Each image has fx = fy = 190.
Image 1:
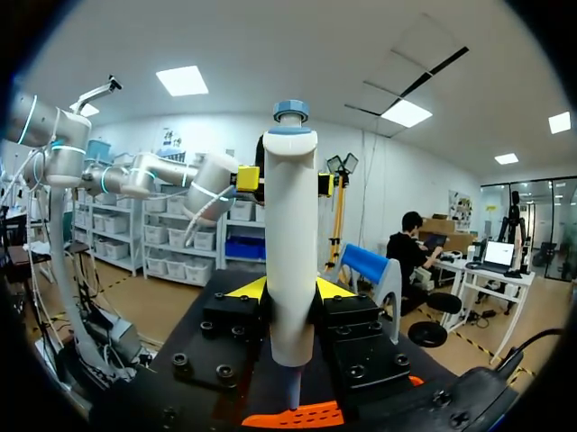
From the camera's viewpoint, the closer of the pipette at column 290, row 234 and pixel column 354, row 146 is the pipette at column 290, row 234.
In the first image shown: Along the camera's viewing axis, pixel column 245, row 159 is 2.7 m out.
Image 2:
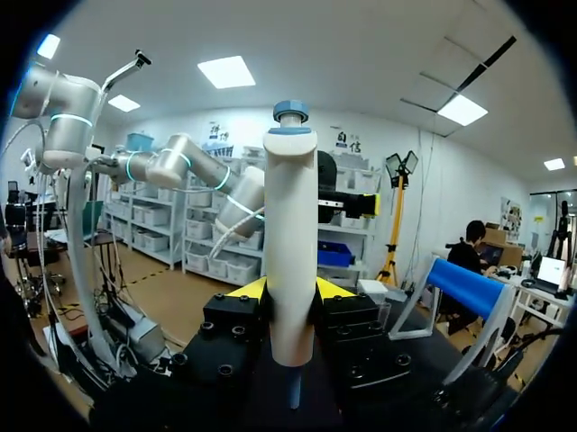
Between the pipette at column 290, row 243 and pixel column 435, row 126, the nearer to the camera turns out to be the pipette at column 290, row 243.
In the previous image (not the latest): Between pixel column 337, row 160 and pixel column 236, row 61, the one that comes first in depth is pixel column 236, row 61.
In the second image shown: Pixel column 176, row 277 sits 2.0 m from the camera.
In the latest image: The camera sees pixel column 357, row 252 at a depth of 2.5 m.
